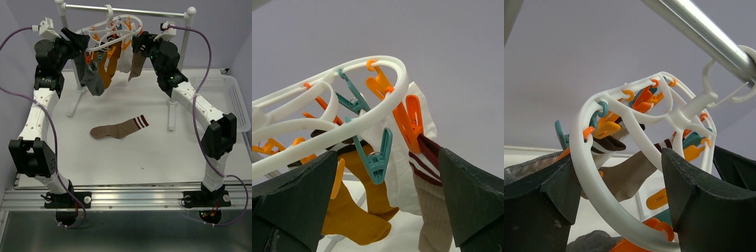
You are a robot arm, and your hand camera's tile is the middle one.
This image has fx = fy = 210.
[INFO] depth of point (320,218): 11.8 cm
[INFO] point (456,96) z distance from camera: 39.4 cm
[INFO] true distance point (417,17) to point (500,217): 34.6 cm
